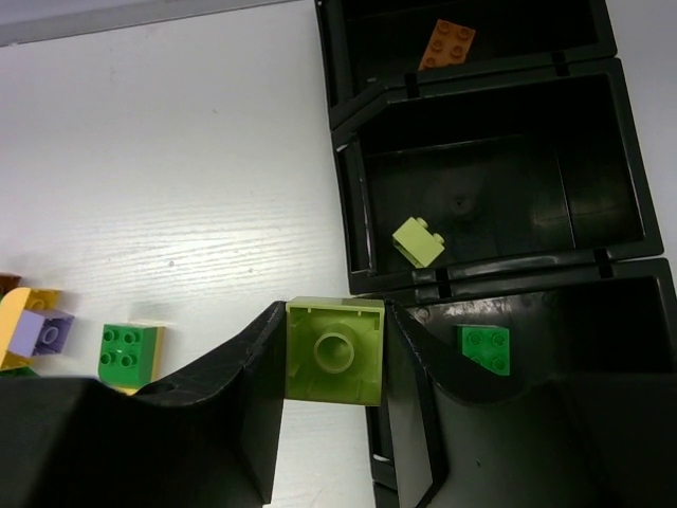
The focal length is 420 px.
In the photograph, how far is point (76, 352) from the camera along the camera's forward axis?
32.7cm

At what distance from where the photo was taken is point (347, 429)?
301 millimetres

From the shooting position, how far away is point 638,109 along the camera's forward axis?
0.317 metres

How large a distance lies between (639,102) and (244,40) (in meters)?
0.320

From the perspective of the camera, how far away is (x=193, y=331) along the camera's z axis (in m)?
0.321

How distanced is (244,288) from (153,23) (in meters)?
0.248

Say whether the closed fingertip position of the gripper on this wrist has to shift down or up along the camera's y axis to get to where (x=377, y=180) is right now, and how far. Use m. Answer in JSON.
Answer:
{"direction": "up", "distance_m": 0.076}

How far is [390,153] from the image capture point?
1.062 ft

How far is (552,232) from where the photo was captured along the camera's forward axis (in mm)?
305

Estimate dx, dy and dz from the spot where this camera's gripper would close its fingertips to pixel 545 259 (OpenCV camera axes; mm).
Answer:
(117, -17, 82)

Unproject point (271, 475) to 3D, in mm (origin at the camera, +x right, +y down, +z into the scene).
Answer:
(-17, 58, 108)

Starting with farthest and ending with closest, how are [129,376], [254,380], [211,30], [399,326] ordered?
1. [211,30]
2. [129,376]
3. [399,326]
4. [254,380]

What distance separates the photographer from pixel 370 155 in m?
0.324

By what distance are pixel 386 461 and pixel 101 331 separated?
0.238 m

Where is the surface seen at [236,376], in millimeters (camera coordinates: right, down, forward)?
(-19, 24, 80)

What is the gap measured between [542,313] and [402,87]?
0.608ft

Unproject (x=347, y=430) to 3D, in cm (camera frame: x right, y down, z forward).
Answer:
(0.9, 12.9, 30.1)

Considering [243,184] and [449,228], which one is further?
[243,184]

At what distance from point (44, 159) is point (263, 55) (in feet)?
0.681

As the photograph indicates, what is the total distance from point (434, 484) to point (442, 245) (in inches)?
10.09

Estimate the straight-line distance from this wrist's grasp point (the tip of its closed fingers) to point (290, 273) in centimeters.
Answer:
17.6

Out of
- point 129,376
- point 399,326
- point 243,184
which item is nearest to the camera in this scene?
point 399,326

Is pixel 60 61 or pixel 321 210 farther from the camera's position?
pixel 60 61

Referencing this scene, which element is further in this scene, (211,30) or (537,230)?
(211,30)

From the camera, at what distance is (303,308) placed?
0.440ft

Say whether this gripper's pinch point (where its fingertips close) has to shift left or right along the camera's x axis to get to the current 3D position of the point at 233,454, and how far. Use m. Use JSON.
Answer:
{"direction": "left", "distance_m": 0.018}

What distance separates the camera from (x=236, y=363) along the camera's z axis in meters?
0.089
